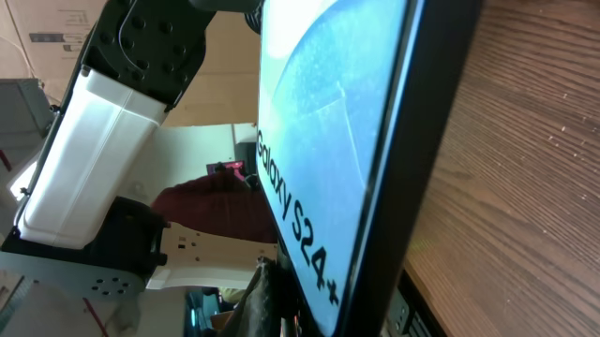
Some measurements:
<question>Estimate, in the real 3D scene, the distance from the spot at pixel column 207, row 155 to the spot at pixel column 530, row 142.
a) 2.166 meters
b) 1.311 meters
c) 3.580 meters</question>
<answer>c) 3.580 meters</answer>
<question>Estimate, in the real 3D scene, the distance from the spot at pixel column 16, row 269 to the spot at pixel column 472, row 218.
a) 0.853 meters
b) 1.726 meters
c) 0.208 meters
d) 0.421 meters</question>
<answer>d) 0.421 meters</answer>
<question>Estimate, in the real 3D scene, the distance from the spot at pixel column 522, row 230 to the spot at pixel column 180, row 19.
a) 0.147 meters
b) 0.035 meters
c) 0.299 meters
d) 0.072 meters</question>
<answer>c) 0.299 meters</answer>
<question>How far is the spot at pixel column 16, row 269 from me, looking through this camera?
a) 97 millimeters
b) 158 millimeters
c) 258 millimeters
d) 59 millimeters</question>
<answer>c) 258 millimeters</answer>
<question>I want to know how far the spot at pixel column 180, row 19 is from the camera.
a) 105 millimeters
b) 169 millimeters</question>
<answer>b) 169 millimeters</answer>
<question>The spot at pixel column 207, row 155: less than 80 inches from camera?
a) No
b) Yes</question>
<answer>a) No</answer>
